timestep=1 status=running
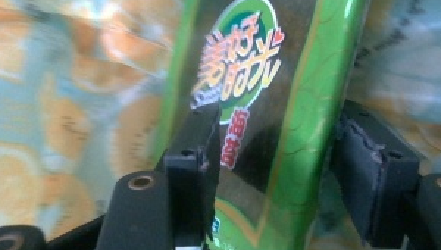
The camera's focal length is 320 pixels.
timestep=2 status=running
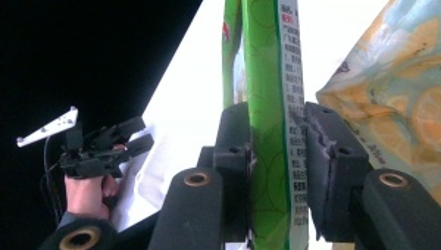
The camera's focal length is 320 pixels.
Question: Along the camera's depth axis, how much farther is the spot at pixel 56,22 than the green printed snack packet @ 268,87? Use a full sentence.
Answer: Measured from the camera, the spot at pixel 56,22 sits behind the green printed snack packet @ 268,87 by 39.7in.

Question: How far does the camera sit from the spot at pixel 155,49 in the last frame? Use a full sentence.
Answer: In camera coordinates, the spot at pixel 155,49 in the last frame has a depth of 50.7in.

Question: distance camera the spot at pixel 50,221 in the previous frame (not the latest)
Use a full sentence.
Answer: Seen from the camera, the spot at pixel 50,221 in the previous frame (not the latest) lies at a depth of 6.2in.

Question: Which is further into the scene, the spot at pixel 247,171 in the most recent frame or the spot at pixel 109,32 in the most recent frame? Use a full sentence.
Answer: When the spot at pixel 247,171 in the most recent frame and the spot at pixel 109,32 in the most recent frame are compared by camera distance, the farther is the spot at pixel 109,32 in the most recent frame.

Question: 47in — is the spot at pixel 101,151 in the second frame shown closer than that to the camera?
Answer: Yes

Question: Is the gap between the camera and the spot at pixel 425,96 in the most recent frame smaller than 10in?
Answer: Yes

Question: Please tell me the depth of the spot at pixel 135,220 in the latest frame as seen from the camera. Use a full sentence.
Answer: The picture puts the spot at pixel 135,220 in the latest frame at a depth of 18.9in.

